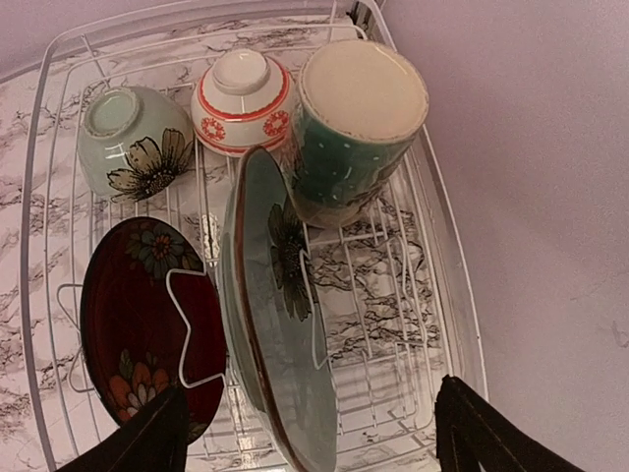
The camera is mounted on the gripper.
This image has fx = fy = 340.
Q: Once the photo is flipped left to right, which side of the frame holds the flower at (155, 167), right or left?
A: right
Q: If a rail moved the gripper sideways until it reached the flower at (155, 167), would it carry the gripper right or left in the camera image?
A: left
